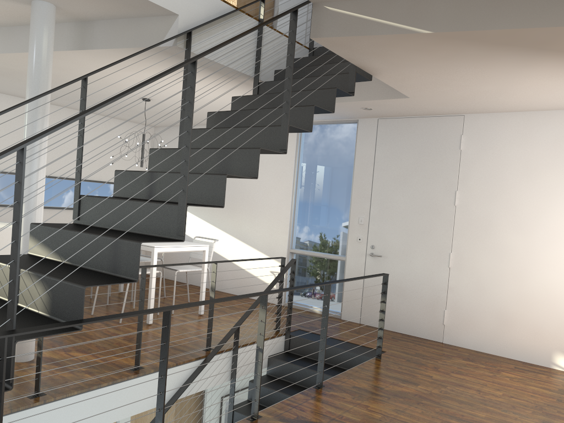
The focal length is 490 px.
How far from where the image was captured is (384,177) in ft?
16.7

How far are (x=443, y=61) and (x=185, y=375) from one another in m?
2.82

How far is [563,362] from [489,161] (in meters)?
1.84

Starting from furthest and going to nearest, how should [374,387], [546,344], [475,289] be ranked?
[475,289] > [546,344] > [374,387]

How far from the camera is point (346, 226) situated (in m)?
5.43

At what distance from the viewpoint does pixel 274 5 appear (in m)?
4.16

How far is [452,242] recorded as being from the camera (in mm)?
4677

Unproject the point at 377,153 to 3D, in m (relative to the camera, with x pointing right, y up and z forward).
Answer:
(1.01, 0.75, 5.14)

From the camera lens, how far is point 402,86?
3.81m

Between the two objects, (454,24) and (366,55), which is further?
(366,55)

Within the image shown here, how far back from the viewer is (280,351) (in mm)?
4566

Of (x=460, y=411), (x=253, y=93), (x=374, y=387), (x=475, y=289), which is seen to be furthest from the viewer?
(x=475, y=289)

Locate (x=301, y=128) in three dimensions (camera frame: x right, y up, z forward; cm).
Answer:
(12, 60, 305)

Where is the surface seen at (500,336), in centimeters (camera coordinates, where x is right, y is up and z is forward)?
(197, -101, 441)

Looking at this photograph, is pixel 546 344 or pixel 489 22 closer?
pixel 489 22

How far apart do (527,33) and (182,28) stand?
211cm

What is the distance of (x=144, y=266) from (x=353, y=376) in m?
1.69

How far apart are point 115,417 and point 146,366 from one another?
0.39 m

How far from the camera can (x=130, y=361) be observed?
11.4ft

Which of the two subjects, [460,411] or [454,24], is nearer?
[454,24]

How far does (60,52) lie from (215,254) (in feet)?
11.2

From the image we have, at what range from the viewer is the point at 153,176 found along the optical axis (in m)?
2.75

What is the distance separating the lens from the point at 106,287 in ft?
19.9
